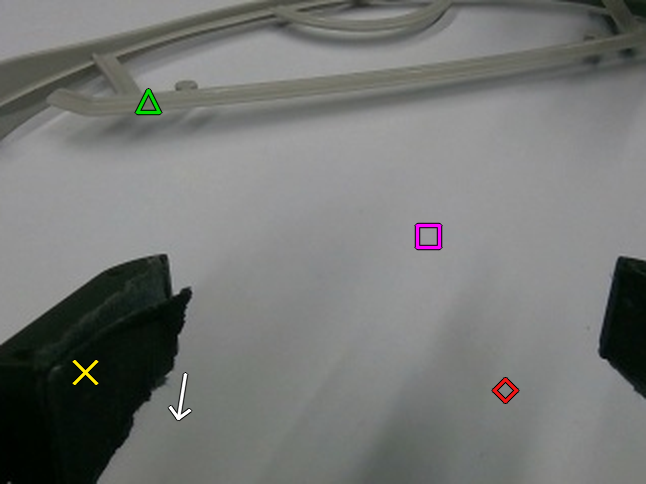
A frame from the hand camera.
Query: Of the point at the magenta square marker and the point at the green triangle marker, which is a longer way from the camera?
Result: The point at the green triangle marker.
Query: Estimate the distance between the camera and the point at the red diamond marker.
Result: 14.8 centimetres.
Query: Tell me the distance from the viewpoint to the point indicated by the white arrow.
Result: 14.6 centimetres.
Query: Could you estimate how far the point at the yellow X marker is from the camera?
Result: 6.8 centimetres.
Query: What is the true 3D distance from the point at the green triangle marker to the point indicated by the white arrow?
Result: 15.7 centimetres.
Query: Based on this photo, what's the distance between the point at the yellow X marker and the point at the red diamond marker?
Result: 13.1 centimetres.
